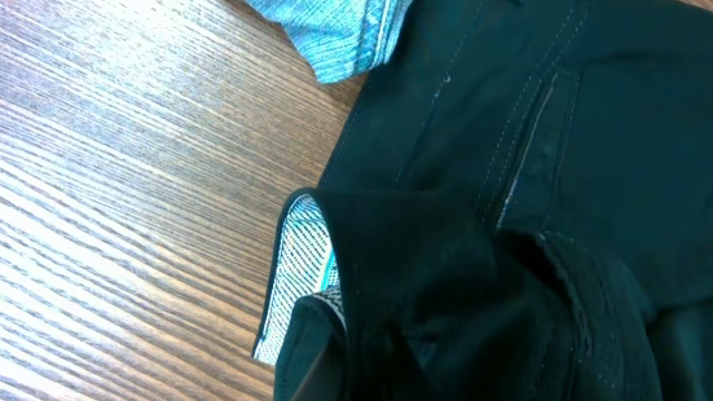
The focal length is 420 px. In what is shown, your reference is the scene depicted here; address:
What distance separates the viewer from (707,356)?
233 mm

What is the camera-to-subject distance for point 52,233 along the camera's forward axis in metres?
0.194

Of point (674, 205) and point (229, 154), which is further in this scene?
point (674, 205)

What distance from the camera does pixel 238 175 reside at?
20.1cm

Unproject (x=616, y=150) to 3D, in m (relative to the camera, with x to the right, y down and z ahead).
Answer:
(0.139, -0.027, 0.217)

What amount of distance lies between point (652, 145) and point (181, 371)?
27.2cm

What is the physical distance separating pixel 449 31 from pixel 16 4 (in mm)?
189

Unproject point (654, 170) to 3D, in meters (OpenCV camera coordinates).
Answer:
(0.162, -0.017, 0.221)

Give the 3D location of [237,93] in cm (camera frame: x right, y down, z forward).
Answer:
(-5.5, -5.0, 19.6)

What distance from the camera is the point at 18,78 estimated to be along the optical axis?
0.600 feet

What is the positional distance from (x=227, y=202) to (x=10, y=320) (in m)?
0.111

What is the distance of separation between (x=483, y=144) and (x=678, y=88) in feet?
0.377

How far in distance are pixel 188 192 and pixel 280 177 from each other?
43 mm

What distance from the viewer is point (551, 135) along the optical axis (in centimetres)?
21.2

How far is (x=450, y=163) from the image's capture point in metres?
0.211

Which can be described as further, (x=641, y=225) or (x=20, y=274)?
(x=641, y=225)

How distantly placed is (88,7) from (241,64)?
0.220 feet

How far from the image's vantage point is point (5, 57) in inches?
7.13

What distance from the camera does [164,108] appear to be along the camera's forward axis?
19.3 cm

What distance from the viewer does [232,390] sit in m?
0.216

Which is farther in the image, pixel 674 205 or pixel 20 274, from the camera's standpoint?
pixel 674 205
